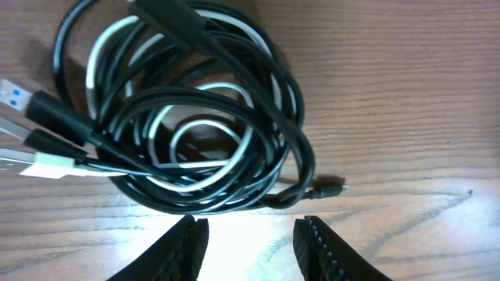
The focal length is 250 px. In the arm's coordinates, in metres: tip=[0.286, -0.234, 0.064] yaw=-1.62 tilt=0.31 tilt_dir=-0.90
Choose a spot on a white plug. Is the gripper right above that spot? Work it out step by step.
White plug: pixel (47, 168)
Where the gripper would land: (232, 186)
Offset right in the picture ≈ -0.078 m
Offset up in the picture ≈ 0.019 m
Picture right, in the arm's axes = (cos(yaw), sin(yaw)) = (cos(-1.62), sin(-1.62)) = (-0.049, -0.999)
Picture up, in the arm's axes = (-sin(yaw), cos(yaw)) = (0.999, -0.049)
Move = offset right × picture right + offset up × picture up = -0.078 × (-0.049, -0.999) + 0.019 × (0.999, -0.049) = (0.023, 0.077) m
New position = tip + move = (0.286, -0.234) + (0.023, 0.077) = (0.309, -0.157) m
Distance to move = √(0.023² + 0.077²) = 0.080 m
Lined up (within 0.02 m)? 0.080 ≥ 0.02, so no
